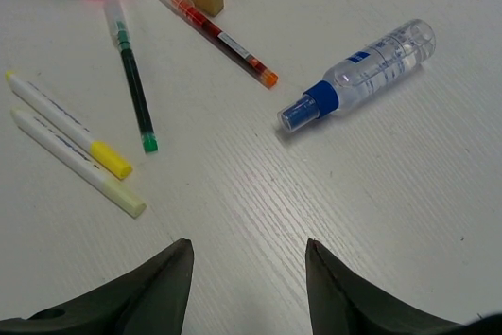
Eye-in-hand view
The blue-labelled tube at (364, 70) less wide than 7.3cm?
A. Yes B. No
A.
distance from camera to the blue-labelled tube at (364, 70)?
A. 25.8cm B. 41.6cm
A.
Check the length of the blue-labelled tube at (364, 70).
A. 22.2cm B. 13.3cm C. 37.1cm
B.
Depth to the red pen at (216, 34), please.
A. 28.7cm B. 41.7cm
A.
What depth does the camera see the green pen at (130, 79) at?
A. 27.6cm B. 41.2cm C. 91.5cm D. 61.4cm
A.
